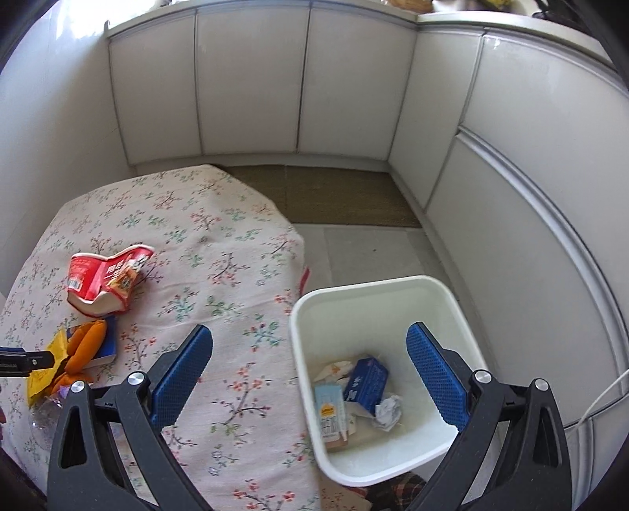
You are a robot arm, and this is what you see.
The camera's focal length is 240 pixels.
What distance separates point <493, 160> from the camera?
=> roughly 0.390 metres
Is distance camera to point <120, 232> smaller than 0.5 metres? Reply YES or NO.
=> YES
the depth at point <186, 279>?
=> roughly 0.274 metres
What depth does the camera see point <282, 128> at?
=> roughly 0.837 metres
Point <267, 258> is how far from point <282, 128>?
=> roughly 0.731 metres
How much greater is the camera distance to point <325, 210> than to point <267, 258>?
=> roughly 0.498 metres
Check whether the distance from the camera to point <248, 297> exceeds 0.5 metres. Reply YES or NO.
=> NO
